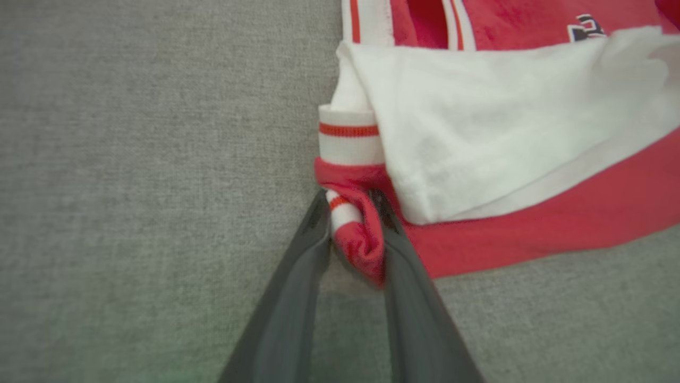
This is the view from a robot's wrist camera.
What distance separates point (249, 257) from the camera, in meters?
0.080 meters
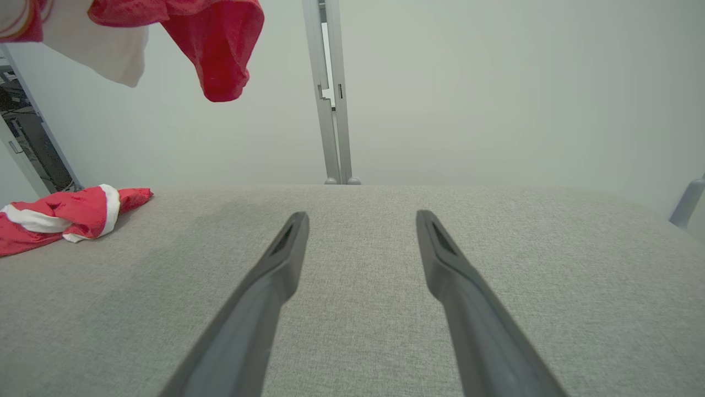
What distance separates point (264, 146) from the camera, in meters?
0.804 meters
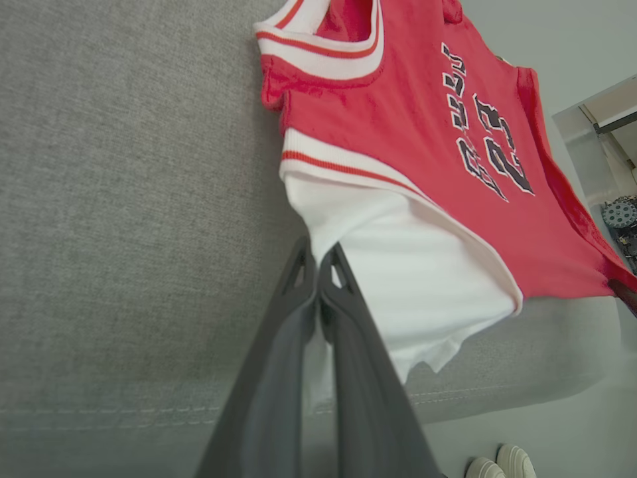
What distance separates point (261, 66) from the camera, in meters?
0.152 meters
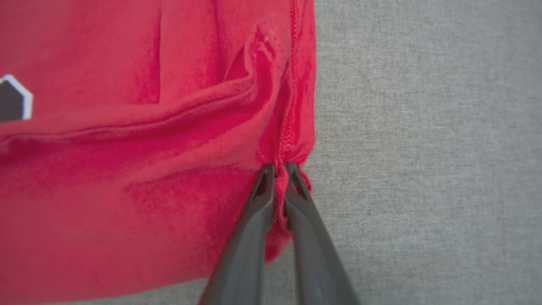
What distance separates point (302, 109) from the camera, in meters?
0.097 meters
